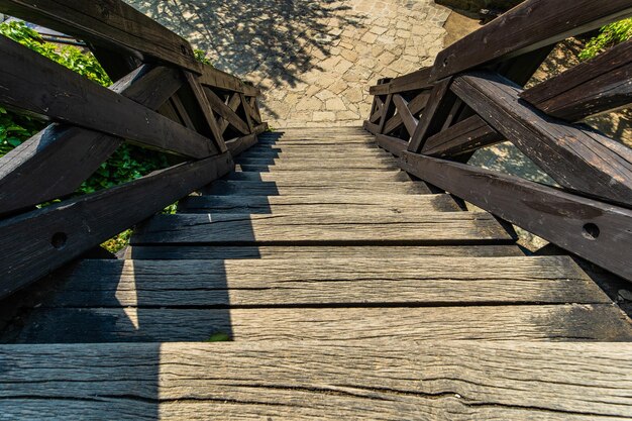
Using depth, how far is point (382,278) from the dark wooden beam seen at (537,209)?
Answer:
About 497 mm.
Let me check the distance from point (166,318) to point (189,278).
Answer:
Roughly 123 mm.
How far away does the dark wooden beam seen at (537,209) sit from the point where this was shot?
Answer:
The depth is 942 mm.
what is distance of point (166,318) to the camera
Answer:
Around 793 mm.
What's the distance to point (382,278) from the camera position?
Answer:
That's 890 mm.
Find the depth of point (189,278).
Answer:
About 885 mm.
